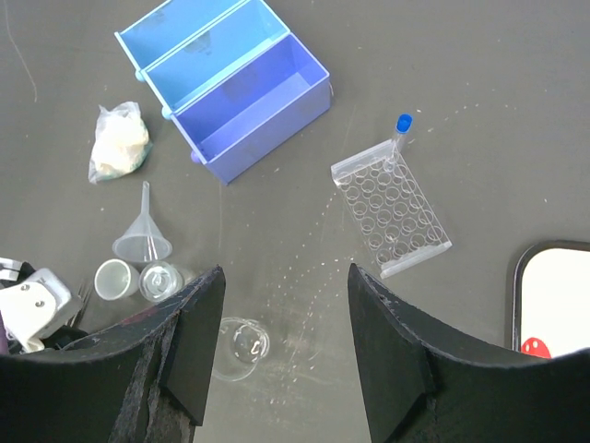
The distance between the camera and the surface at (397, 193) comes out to 0.415 m.
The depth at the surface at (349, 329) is 0.390 m.
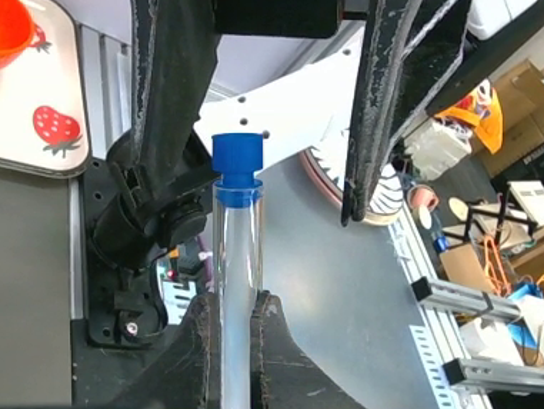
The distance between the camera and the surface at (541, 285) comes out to 2.841 m.
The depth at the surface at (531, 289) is 2.640 m.
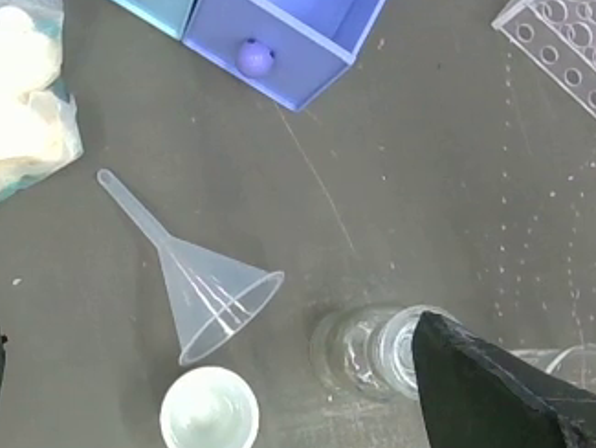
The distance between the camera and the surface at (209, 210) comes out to 0.372 m.
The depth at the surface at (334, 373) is 0.352 m.
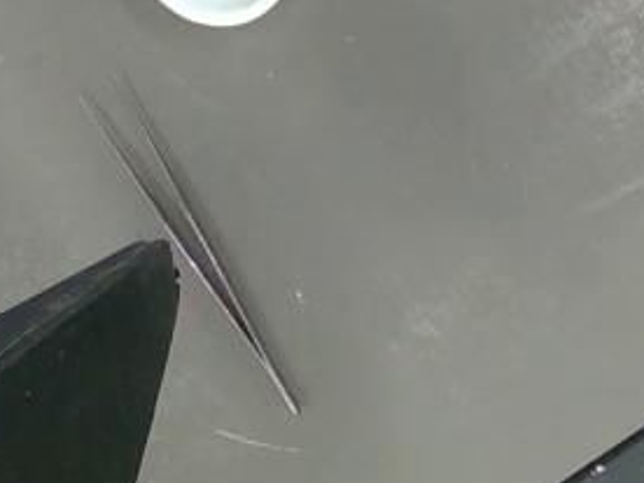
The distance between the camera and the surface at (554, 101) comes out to 0.290 m.
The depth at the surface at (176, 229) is 0.302 m.
